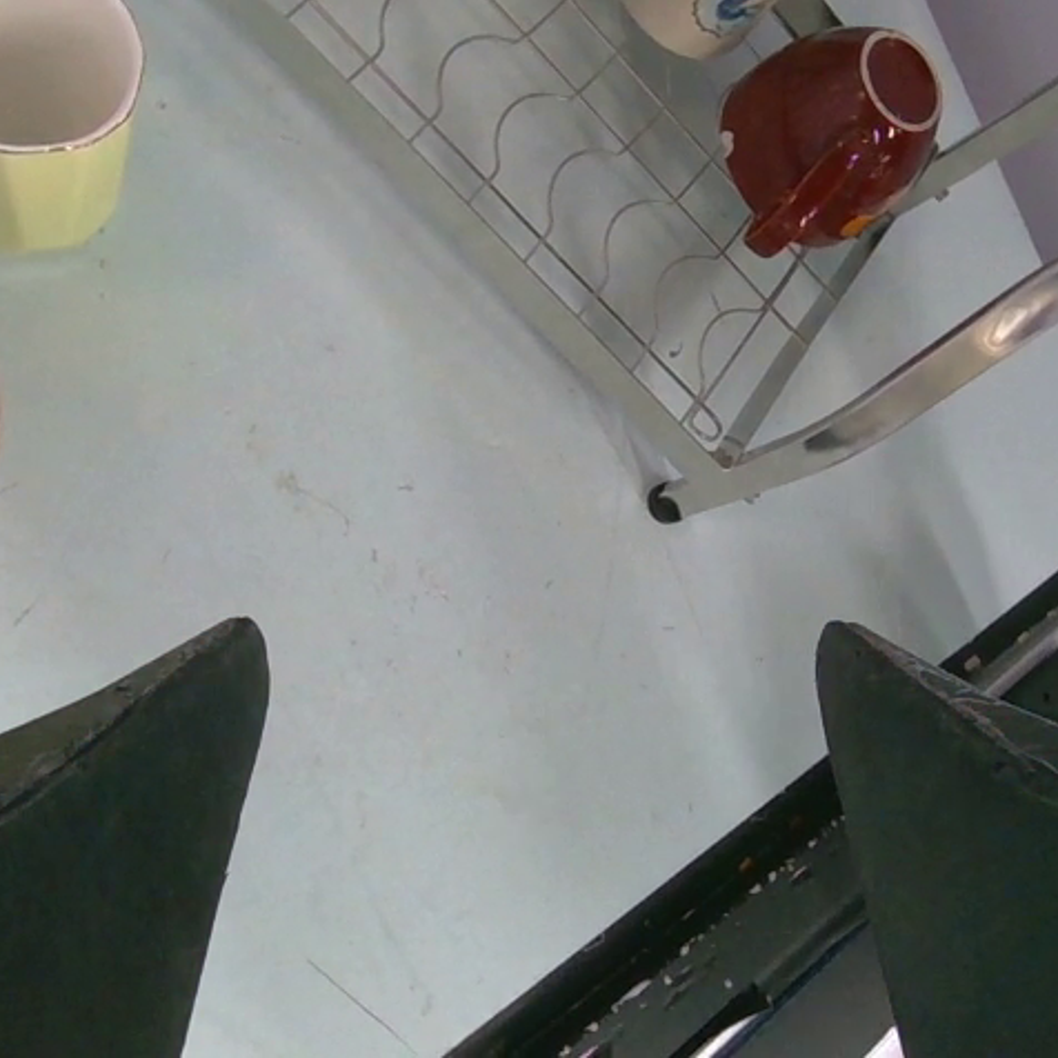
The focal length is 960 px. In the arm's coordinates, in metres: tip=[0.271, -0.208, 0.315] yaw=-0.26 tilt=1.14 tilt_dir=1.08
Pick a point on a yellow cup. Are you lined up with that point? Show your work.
Yellow cup: at (10, 105)
Spot straight below the gripper: (234, 700)
Error right in the image ~ -0.107 m
Error up in the image ~ 0.224 m
Image right, in the arm's axes = (cos(yaw), sin(yaw)) = (cos(-0.26), sin(-0.26)) = (0.966, -0.257)
Image up, in the arm's axes = (-sin(yaw), cos(yaw)) = (0.257, 0.966)
Move = error right * image right + error up * image up = -0.107 * (0.966, -0.257) + 0.224 * (0.257, 0.966) = (-0.046, 0.244) m
Target = tip + move = (0.271, -0.208) + (-0.046, 0.244) = (0.225, 0.036) m
Length of the move = sqrt((-0.046)**2 + 0.244**2) = 0.248 m
Lined up (within 0.02 m)? 0.248 >= 0.02, so no
